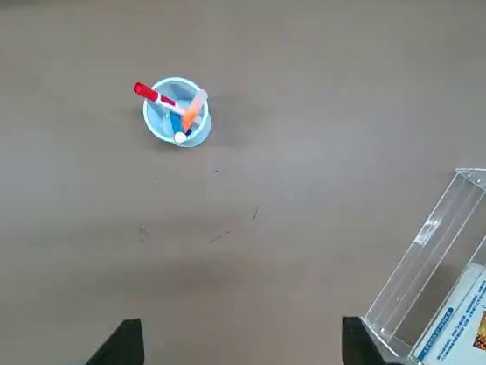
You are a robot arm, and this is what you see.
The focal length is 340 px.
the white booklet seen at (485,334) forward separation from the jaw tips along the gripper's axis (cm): 27.1
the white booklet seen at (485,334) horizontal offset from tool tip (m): 0.299 right
